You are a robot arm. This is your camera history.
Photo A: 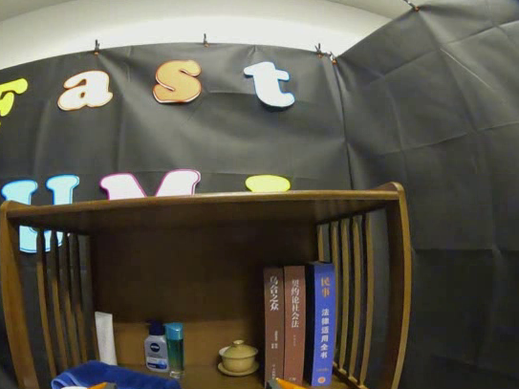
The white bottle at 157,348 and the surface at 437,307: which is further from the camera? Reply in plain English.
The more distant is the surface at 437,307.
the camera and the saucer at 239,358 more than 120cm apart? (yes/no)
No.
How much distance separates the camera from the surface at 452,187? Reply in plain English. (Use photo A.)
89.5cm from the camera.
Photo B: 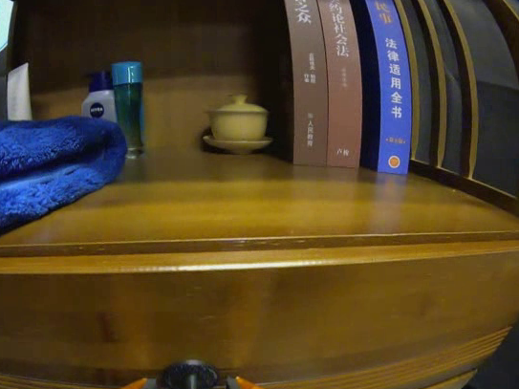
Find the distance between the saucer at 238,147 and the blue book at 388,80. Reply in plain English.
I get 19.6cm.
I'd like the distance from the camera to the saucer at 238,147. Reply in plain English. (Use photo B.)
36.7cm from the camera.
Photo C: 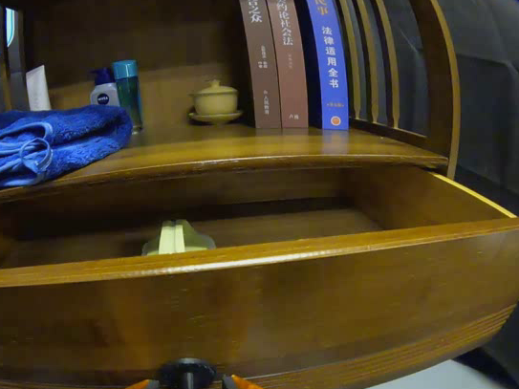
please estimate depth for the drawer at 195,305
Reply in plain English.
Depth: 10.6cm.
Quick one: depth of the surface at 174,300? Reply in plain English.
Roughly 10.3cm from the viewpoint.
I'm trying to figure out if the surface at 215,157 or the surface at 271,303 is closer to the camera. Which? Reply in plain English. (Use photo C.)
Pretty sure it's the surface at 271,303.
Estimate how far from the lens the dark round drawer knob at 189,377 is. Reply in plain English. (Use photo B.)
Its depth is about 10.5cm.
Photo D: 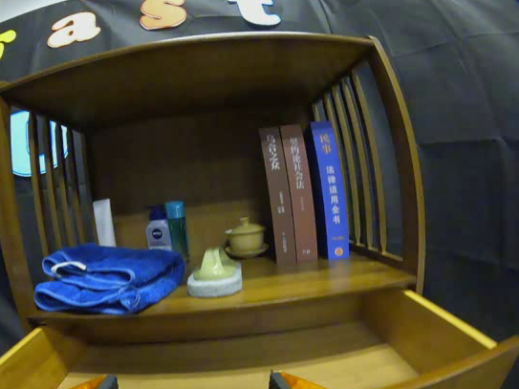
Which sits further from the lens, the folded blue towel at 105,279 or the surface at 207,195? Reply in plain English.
My answer is the surface at 207,195.
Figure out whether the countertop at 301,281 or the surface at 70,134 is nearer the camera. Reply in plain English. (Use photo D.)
The countertop at 301,281 is closest.
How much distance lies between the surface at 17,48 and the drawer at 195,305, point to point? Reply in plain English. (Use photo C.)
~61.2cm
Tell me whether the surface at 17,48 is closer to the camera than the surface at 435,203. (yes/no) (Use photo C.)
No.
